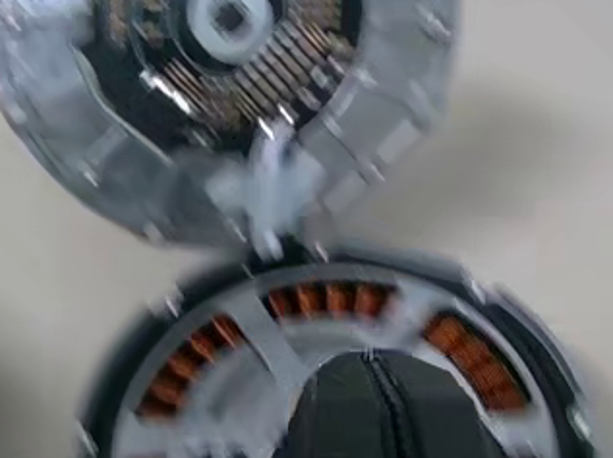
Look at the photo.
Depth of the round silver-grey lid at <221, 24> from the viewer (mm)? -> 149
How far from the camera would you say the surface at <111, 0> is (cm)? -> 14.4
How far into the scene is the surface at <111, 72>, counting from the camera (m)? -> 0.147
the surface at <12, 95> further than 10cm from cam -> Yes.
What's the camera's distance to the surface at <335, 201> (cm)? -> 16.3
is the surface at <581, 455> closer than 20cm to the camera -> Yes.
